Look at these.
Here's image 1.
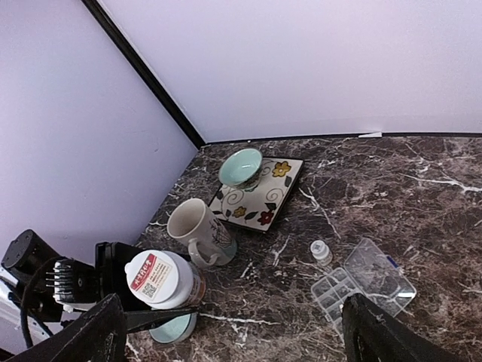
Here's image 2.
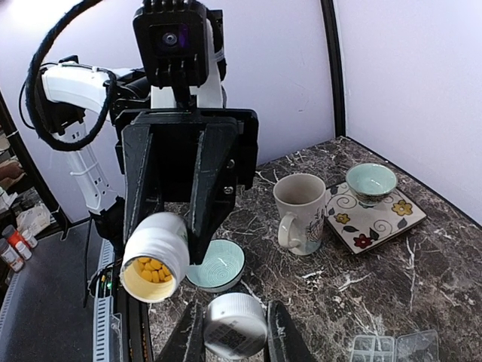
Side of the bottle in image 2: left.
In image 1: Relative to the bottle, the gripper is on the left.
